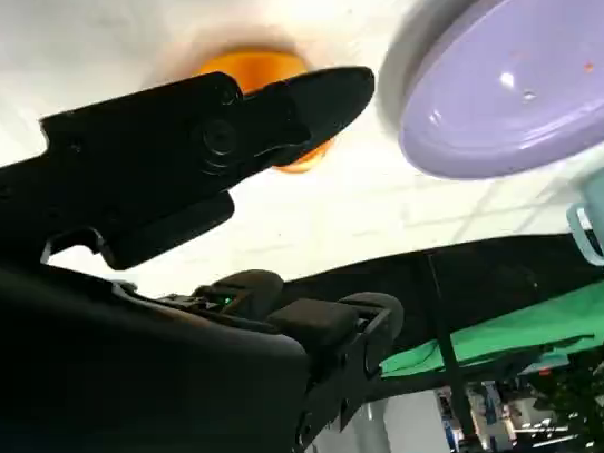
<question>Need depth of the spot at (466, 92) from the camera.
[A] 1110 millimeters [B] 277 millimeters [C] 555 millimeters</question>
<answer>[B] 277 millimeters</answer>
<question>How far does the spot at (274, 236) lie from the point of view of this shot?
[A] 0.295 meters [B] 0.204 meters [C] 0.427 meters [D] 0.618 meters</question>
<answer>[C] 0.427 meters</answer>
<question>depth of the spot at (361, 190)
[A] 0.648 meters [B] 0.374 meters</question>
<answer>[B] 0.374 meters</answer>
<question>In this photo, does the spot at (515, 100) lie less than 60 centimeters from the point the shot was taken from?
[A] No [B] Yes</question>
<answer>[B] Yes</answer>
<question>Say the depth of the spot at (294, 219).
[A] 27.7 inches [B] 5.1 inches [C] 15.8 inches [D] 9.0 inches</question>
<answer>[C] 15.8 inches</answer>
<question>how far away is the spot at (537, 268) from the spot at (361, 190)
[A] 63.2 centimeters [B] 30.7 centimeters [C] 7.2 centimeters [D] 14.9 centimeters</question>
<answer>[A] 63.2 centimeters</answer>
